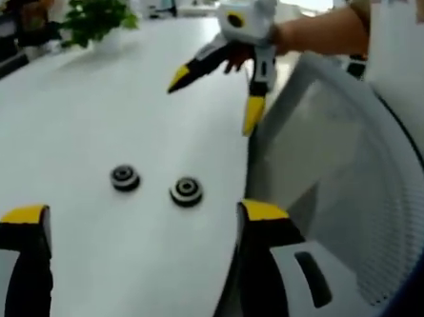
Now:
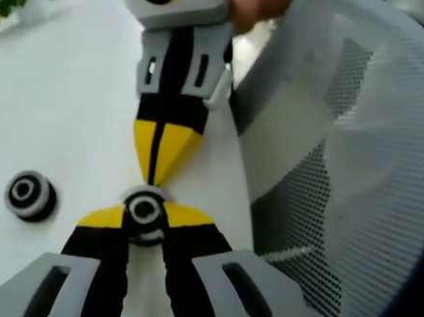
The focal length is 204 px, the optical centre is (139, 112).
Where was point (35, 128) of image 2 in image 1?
[125, 142]
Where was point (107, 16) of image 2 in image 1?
[171, 58]
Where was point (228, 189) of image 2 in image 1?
[233, 186]
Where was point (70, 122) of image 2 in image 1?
[148, 140]
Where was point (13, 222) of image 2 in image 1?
[111, 190]
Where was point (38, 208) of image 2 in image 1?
[131, 182]
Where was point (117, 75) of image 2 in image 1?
[179, 113]
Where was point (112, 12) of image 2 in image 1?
[176, 55]
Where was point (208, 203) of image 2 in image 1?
[220, 191]
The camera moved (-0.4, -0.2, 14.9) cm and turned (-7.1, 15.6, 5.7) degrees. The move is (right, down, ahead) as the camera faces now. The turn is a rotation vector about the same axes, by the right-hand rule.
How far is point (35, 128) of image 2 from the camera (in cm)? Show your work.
Match in image 1: (125, 142)
Lens distortion: too large to triangulate
Estimated depth ≈ 21.1 cm
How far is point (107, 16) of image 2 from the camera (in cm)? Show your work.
Match in image 1: (171, 58)
Lens distortion: too large to triangulate
Estimated depth ≈ 57.2 cm
